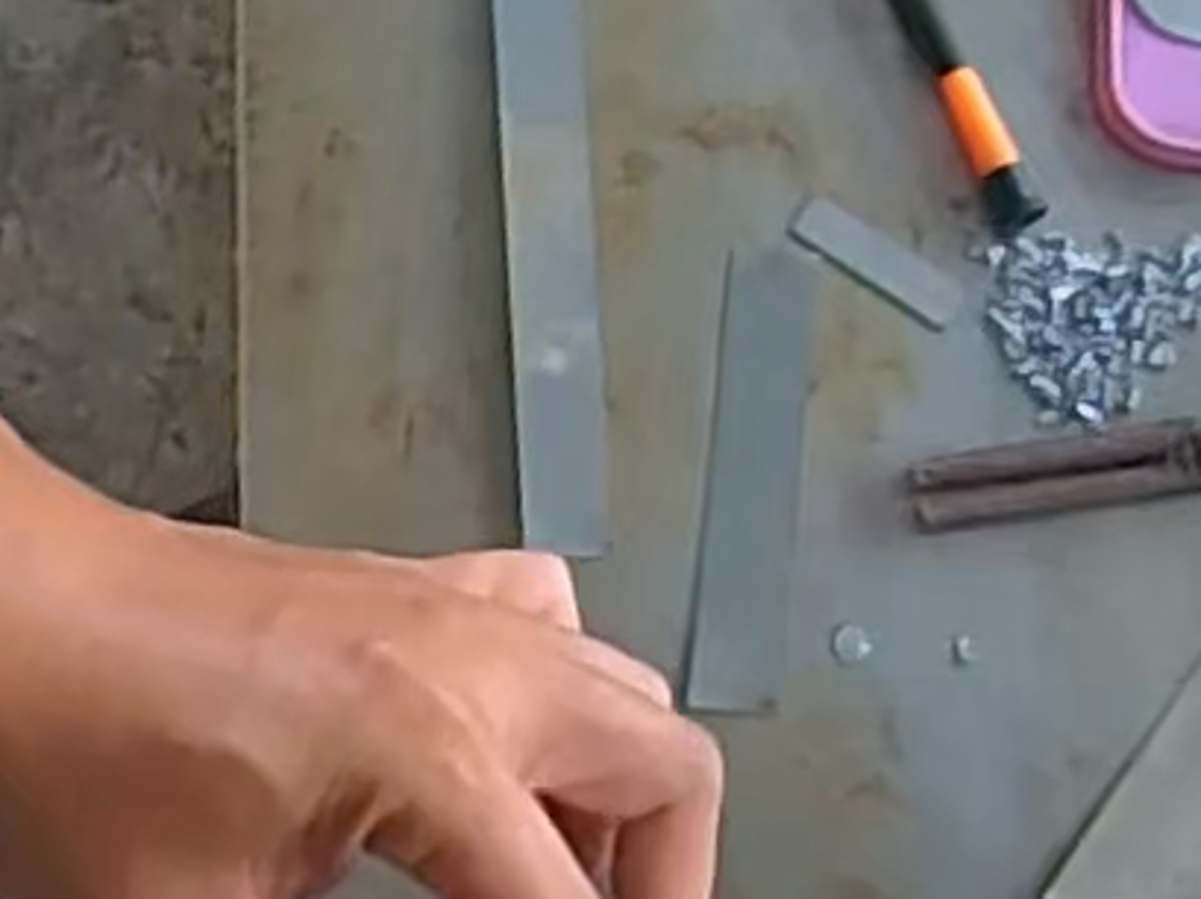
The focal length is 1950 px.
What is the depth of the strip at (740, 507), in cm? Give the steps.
Endpoints: (780, 242), (728, 716)
Actual span ~ 13.4 cm
Span in the image = sqrt((780 - 728)**2 + (716 - 242)**2) = 477 px
Depth = focal length * actual span / span in the image = 1950 * 13.4 / 477 = 54.8 cm
